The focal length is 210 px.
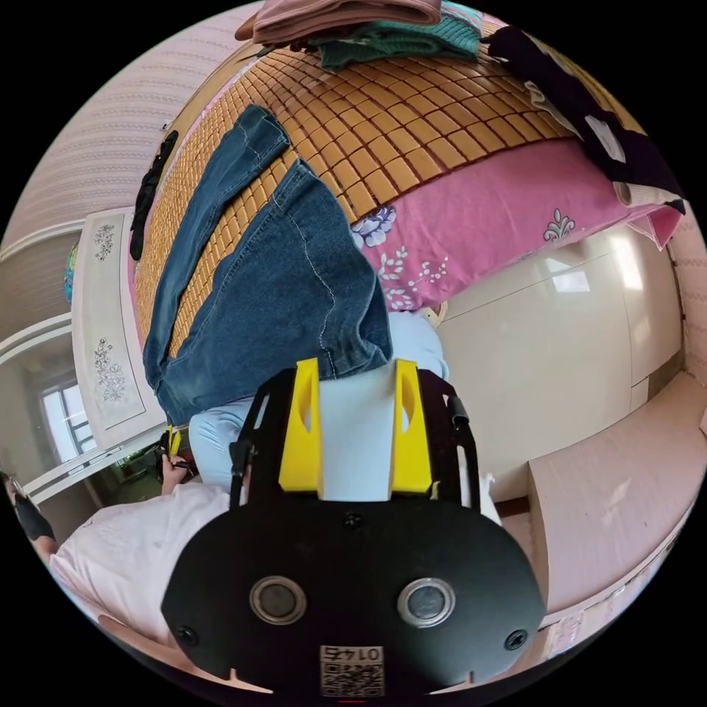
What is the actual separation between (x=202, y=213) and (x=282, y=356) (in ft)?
1.045

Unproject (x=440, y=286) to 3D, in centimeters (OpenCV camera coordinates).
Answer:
(8.6, -7.4, 18.8)

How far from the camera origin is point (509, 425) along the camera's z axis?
579mm

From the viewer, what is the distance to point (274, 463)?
6.4cm

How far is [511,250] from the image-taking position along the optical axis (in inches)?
5.55

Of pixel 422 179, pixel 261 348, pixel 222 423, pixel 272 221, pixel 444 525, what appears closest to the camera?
pixel 444 525

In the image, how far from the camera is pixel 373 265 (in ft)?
0.593

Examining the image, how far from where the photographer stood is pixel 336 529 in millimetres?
42

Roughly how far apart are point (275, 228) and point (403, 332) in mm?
187

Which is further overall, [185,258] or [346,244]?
[185,258]

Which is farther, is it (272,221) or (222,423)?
(222,423)

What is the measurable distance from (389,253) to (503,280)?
1.747ft

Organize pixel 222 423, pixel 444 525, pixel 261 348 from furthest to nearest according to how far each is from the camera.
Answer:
pixel 222 423, pixel 261 348, pixel 444 525

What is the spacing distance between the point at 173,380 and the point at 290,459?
64.4cm

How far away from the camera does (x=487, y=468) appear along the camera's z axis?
0.652 metres

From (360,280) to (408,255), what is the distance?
4.9 centimetres

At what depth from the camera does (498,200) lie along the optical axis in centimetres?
11.4

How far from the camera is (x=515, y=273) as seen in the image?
1.515ft

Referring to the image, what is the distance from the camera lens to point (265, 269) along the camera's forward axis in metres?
0.225

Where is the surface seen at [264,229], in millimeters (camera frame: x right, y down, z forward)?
(-107, -155, 204)

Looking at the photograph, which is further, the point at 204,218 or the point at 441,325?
the point at 441,325

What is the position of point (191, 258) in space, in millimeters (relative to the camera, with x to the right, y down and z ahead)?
(-331, -208, 314)

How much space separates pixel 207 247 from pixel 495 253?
440 mm
